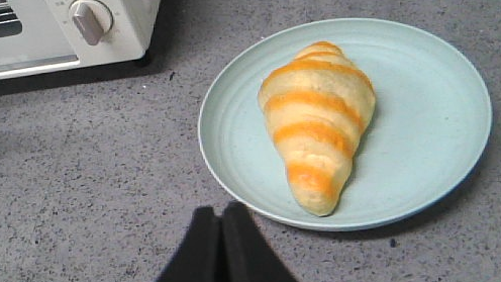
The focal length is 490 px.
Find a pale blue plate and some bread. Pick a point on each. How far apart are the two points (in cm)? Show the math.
Pale blue plate: pixel (425, 138), depth: about 34.3 cm
Bread: pixel (315, 100), depth: about 33.4 cm
Difference across the image: about 8.1 cm
Depth difference = 34.3 - 33.4 = 0.9 cm
Distance = sqrt(difference across the image^2 + depth difference^2) = sqrt(8.1^2 + 0.9^2) = 8.1 cm
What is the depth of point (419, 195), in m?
0.31
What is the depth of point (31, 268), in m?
0.35
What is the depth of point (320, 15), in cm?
47.7
